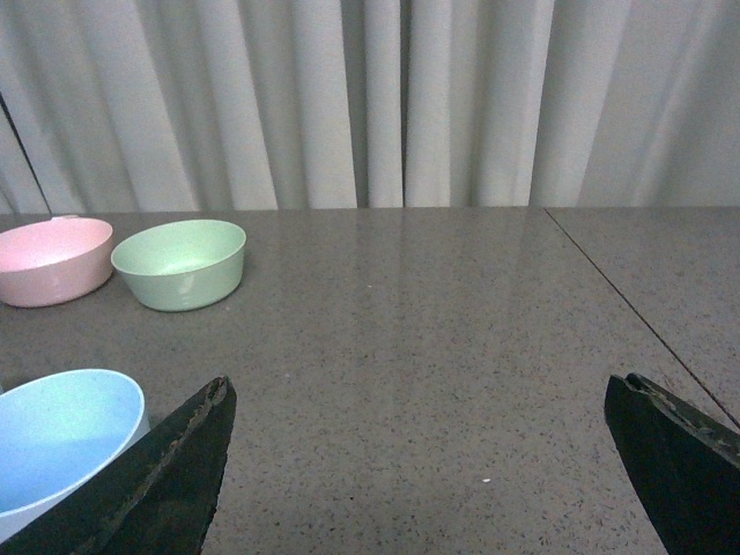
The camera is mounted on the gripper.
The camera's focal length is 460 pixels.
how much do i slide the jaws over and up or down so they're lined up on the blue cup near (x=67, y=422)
15.7 centimeters left; 10.2 centimeters down
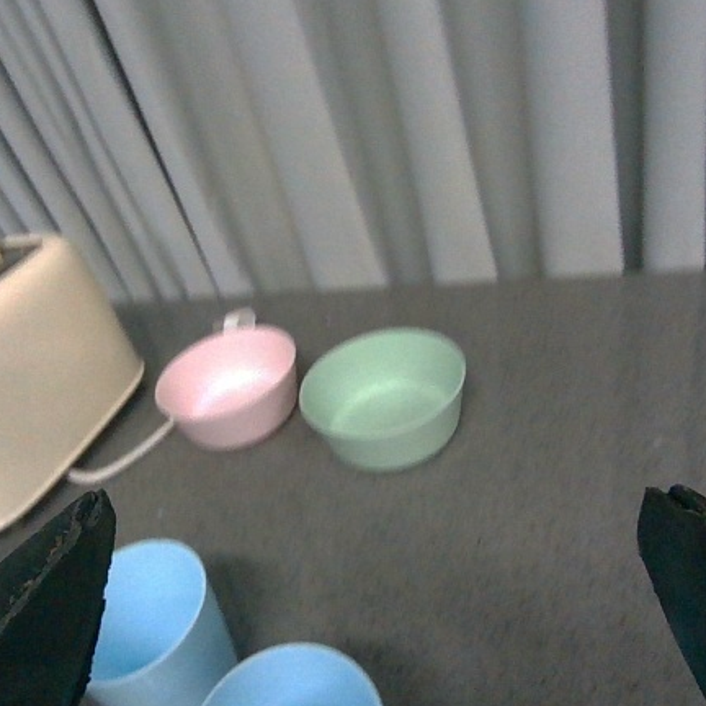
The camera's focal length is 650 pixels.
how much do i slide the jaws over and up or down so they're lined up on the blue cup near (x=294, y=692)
1.3 centimeters left; 18.9 centimeters down
